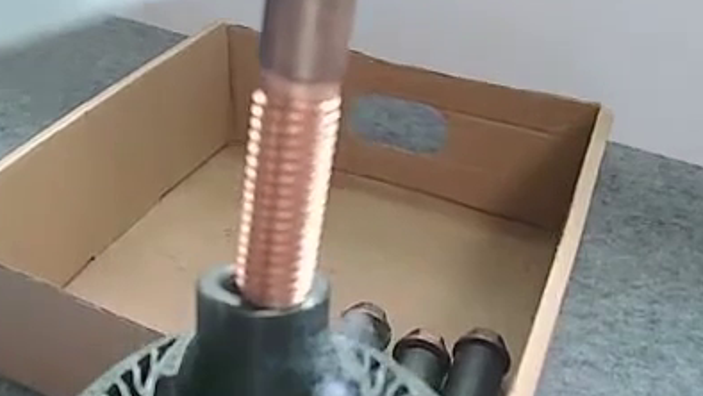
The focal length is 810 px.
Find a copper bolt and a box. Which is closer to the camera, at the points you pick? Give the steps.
Copper bolt: pixel (311, 2), depth ~ 8.2 cm
Box: pixel (68, 252), depth ~ 32.5 cm
Depths: 8.2 < 32.5
Closer: copper bolt
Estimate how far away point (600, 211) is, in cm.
39.4
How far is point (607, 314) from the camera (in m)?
0.331
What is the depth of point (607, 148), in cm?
44.5
